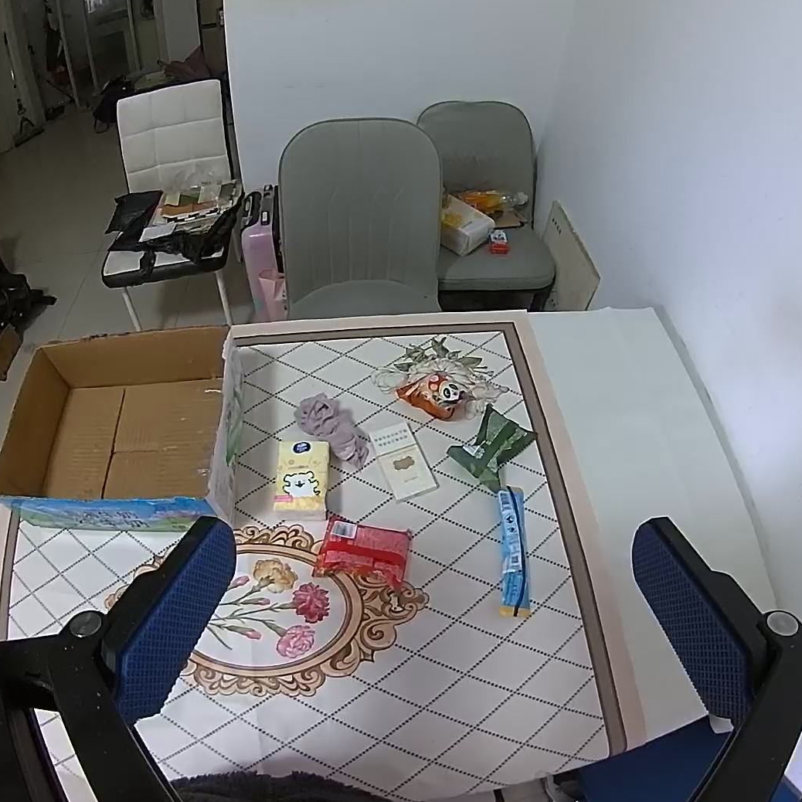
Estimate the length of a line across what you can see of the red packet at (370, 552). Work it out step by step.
Actual size: about 10.0 cm
Edge pixels: (322, 543), (407, 560)
Size in pixels = sqrt((407 - 322)^2 + (560 - 543)^2) = 87 px
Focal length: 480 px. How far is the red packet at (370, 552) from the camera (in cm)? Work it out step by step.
Distance from the camera = focal length * actual size / size in pixels = 480 * 10.0 / 87 = 55.2 cm
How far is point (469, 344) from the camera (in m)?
0.750
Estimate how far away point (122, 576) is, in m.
0.478
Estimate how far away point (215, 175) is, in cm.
138.7
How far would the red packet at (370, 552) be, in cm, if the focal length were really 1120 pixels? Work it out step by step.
Distance from the camera = focal length * actual size / size in pixels = 1120 * 10.0 / 87 = 128.7 cm
